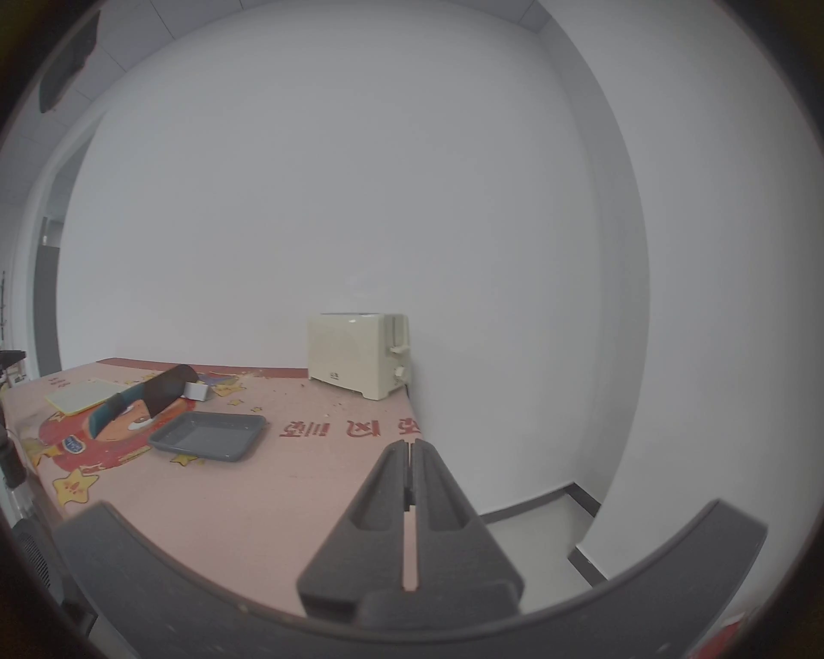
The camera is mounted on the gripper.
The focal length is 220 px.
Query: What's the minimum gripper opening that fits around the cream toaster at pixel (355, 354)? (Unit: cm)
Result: About 15.3cm.
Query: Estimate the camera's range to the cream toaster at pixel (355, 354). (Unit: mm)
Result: About 419mm.
